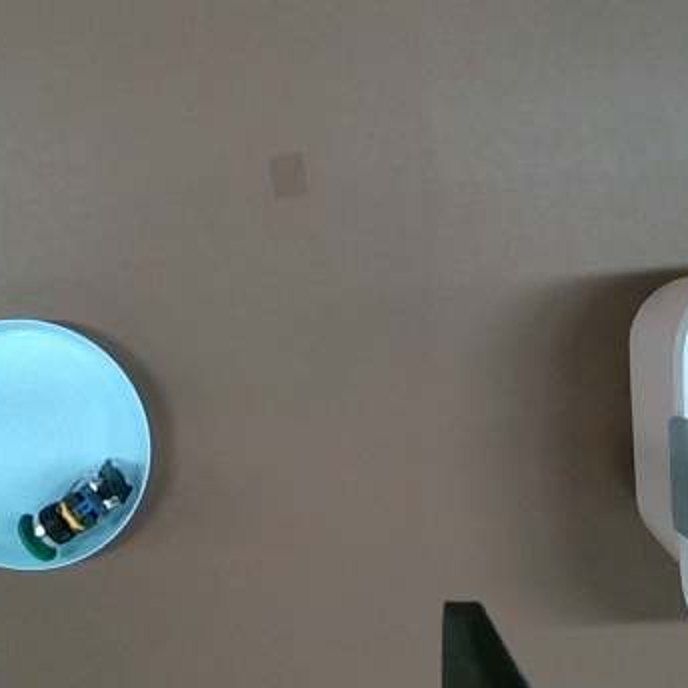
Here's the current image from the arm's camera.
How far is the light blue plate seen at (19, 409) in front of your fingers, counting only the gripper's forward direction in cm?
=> Approx. 40.6 cm.
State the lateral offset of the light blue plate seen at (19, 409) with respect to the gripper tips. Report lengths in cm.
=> Left 17.5 cm.
